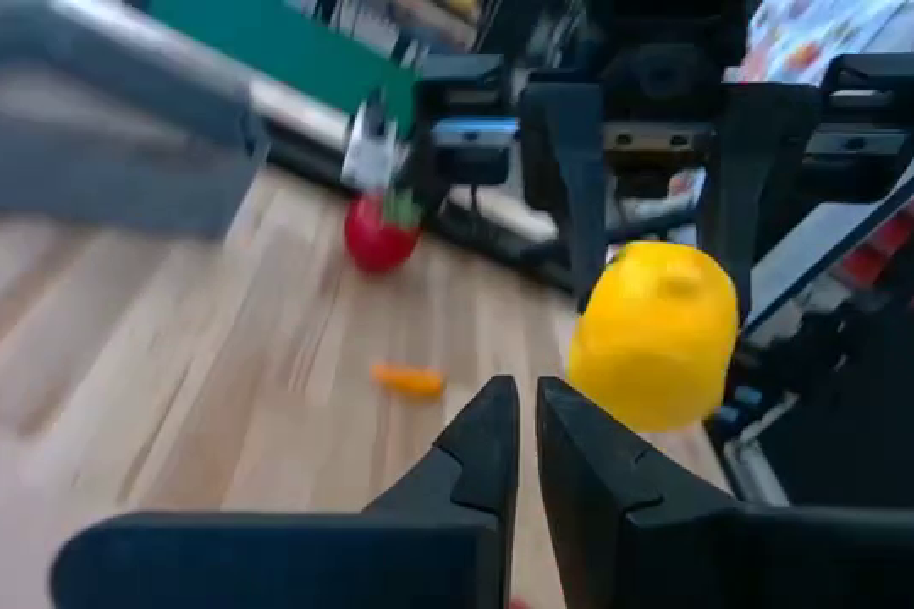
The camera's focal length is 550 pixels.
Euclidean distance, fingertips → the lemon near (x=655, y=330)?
5.7 cm
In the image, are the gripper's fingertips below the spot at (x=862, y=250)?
Yes
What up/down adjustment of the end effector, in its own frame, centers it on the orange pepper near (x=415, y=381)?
Down by 13.6 cm
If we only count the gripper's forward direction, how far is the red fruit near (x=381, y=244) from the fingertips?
36.1 cm
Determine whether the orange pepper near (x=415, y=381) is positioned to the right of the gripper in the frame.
No
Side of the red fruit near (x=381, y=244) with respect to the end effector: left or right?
Left
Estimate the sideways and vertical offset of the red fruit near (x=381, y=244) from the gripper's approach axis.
Left by 9.6 cm, down by 5.2 cm
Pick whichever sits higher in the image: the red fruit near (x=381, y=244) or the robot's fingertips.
The red fruit near (x=381, y=244)
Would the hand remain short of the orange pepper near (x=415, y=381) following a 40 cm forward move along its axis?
No
